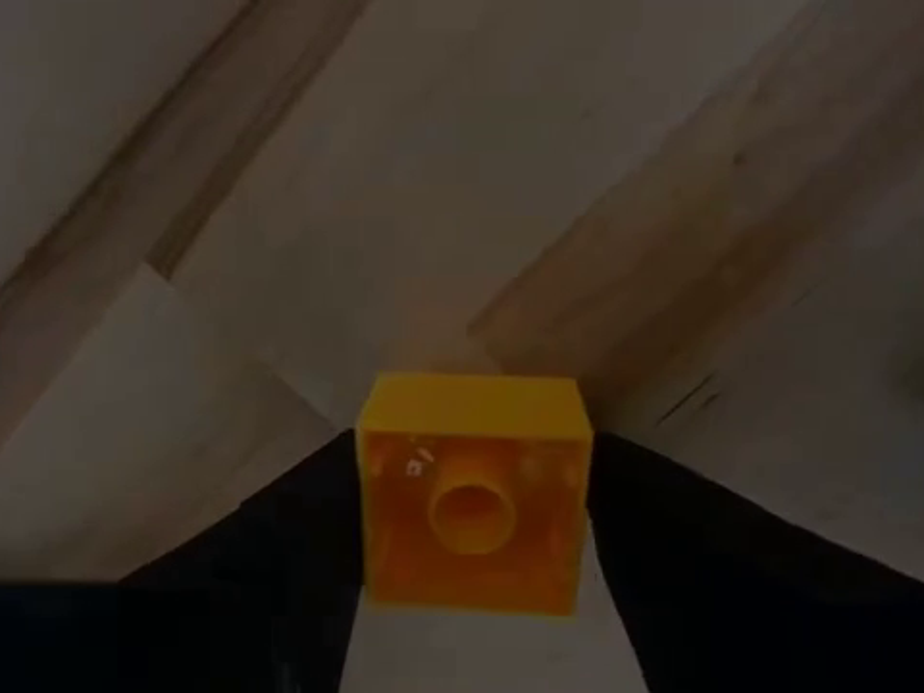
**distance from camera to the orange block?**
84 millimeters

**Does the orange block stretch wider than 50 millimeters?**
no

